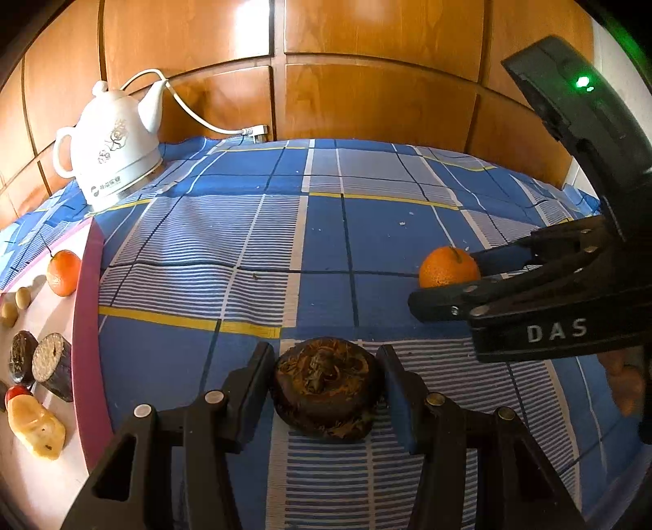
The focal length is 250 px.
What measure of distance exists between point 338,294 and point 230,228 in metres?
0.11

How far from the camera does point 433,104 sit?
1.132ft

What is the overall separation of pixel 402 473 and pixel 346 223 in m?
0.18

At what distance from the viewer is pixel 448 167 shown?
331mm

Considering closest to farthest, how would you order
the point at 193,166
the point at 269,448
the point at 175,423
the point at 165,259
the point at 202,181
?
1. the point at 175,423
2. the point at 269,448
3. the point at 165,259
4. the point at 202,181
5. the point at 193,166

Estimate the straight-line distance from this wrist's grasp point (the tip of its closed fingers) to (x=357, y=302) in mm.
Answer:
37

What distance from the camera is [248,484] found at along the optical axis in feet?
0.25

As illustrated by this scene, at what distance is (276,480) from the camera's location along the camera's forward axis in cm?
7.9

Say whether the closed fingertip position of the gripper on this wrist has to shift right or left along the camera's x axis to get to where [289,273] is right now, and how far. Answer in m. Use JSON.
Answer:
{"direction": "left", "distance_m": 0.022}

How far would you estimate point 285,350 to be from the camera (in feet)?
0.41

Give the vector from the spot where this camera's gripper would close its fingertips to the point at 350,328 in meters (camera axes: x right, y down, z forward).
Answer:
(0.015, -0.011, 0.006)

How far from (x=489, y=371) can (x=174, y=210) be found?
0.964ft

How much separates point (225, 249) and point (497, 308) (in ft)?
0.57

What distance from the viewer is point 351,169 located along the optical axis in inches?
11.35

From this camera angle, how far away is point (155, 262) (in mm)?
163

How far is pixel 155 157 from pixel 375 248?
35.3cm

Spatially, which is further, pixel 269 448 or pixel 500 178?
pixel 500 178

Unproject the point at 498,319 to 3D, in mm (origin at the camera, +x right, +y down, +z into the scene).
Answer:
(56, 11, 65)

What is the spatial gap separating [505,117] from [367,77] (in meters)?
0.31

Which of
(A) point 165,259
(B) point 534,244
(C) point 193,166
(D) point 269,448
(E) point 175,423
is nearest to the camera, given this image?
(E) point 175,423

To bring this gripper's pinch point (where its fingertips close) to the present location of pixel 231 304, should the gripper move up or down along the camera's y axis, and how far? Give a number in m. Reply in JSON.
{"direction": "up", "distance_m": 0.023}

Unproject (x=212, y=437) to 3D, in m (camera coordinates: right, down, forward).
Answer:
(-0.030, 0.042, 0.054)

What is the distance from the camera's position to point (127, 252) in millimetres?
172

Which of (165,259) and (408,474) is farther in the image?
(165,259)

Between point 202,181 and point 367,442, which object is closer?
point 367,442

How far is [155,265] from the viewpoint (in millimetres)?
161

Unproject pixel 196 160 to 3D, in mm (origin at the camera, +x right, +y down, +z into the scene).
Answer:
(-205, -200, 329)
